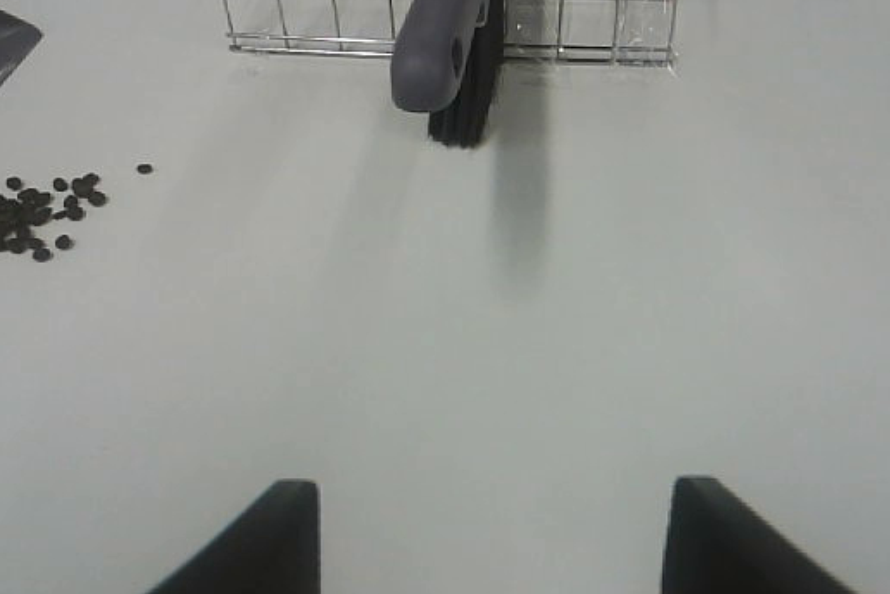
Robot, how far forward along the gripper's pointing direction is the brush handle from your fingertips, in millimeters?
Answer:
279
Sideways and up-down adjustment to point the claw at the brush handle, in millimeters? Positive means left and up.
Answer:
(13, 60)
